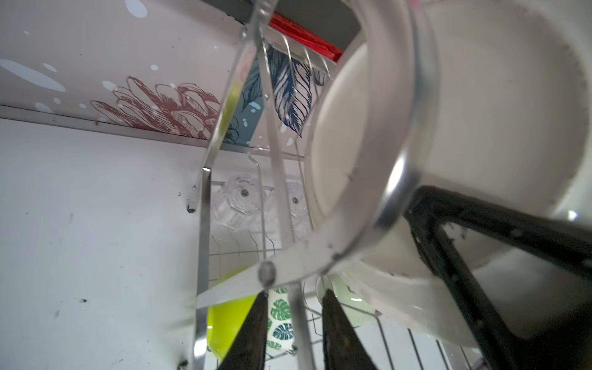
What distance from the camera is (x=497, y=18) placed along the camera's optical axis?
3.06 inches

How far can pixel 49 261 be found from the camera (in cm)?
27.4

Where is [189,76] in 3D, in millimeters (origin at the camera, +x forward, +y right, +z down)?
(379, -192, -177)

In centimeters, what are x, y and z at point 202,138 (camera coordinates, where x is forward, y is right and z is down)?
(50.3, -22.3, -9.5)

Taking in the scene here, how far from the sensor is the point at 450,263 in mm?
82

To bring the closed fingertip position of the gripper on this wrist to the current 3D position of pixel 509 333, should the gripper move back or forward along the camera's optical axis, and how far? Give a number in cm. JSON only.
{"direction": "back", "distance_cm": 2.1}

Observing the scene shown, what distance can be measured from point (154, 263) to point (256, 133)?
340 mm

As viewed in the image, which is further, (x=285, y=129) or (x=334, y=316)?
(x=285, y=129)

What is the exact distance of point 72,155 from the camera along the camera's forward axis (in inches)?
13.32

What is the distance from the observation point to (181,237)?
0.368 meters

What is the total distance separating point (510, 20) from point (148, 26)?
1.317 ft

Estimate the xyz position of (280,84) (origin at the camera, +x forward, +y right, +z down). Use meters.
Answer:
(0.441, -0.030, -0.190)

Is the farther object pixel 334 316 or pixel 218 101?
pixel 218 101

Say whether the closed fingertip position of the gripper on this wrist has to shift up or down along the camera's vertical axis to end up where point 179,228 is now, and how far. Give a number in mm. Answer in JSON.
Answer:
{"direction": "down", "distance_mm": 29}

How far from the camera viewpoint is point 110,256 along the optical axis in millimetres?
308

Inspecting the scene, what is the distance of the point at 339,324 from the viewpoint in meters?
0.072

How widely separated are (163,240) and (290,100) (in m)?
0.367

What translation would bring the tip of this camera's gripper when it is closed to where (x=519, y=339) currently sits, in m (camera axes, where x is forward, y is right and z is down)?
(-0.020, 0.080, 0.002)

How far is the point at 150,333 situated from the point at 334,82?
0.384 m

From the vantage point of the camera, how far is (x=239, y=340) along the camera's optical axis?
67 millimetres

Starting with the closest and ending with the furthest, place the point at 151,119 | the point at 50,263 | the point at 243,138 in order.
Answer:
1. the point at 50,263
2. the point at 151,119
3. the point at 243,138

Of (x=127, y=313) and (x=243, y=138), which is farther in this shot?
(x=243, y=138)

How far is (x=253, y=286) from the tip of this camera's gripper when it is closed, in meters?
0.020

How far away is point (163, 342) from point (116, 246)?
150 mm

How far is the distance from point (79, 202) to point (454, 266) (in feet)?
1.495

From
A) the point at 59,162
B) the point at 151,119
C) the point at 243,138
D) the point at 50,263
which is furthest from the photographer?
the point at 243,138

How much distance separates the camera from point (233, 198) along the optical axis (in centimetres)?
30.0
